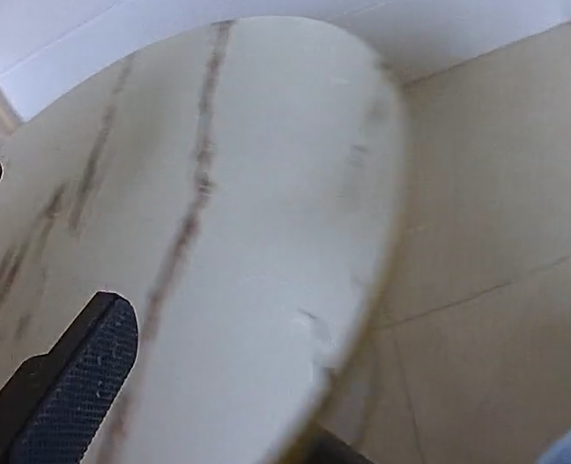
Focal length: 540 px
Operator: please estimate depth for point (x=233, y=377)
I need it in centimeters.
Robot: 22.7
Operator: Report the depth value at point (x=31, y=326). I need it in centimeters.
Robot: 32.0
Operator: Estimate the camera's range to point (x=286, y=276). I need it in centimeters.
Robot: 25.3
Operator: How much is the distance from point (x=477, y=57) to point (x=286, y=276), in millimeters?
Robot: 1436
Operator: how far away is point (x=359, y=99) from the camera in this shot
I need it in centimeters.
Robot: 32.5
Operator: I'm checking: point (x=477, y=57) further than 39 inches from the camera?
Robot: yep
